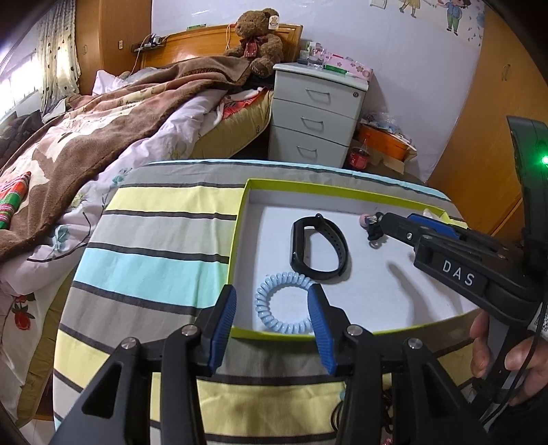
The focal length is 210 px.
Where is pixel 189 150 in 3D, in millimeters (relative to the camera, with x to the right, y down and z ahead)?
(-227, -238, 525)

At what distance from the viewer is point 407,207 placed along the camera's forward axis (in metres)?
0.231

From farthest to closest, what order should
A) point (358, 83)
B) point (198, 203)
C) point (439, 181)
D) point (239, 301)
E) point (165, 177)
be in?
1. point (439, 181)
2. point (358, 83)
3. point (165, 177)
4. point (198, 203)
5. point (239, 301)

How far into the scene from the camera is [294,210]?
0.235 metres

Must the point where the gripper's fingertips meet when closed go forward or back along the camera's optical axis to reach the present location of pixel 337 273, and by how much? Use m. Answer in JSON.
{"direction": "forward", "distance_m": 0.046}

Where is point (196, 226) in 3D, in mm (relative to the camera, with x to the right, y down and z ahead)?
(-78, -10, 210)

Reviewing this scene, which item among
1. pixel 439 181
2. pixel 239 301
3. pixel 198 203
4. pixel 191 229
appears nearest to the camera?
pixel 239 301

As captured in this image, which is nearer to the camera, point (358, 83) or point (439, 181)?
point (358, 83)

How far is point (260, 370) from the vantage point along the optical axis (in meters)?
0.134

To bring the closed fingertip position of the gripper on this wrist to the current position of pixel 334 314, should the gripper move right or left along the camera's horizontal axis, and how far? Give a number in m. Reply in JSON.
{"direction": "right", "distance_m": 0.030}

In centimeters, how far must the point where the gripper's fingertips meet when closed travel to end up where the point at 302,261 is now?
5.6

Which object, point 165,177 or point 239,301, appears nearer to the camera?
point 239,301

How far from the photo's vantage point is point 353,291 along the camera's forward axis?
178 millimetres

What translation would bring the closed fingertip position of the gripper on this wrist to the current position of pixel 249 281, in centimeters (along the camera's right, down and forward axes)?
(-1.8, 0.4, 4.7)

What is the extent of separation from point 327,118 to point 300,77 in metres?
0.219

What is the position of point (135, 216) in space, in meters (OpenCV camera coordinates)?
(-0.161, -0.023, 0.212)

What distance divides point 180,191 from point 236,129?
61.0cm

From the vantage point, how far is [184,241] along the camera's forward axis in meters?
0.198

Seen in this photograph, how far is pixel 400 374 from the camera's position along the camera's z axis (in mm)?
57

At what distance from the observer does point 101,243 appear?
0.599 ft

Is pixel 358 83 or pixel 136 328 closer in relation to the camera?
pixel 136 328

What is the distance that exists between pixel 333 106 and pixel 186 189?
0.785m

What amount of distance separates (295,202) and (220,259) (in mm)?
105

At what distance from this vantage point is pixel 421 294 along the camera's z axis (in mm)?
180

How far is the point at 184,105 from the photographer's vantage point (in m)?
0.533

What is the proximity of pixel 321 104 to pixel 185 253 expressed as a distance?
2.817ft

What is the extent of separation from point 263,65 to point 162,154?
2.197ft
